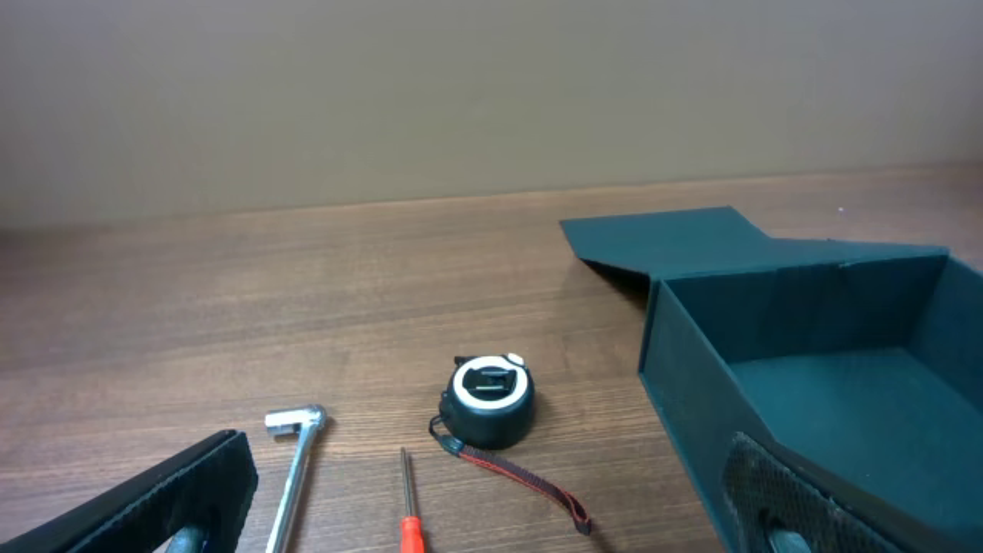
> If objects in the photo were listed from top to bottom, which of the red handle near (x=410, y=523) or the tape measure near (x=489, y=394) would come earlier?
the tape measure
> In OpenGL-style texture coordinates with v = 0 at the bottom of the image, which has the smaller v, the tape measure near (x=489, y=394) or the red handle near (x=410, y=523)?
the red handle
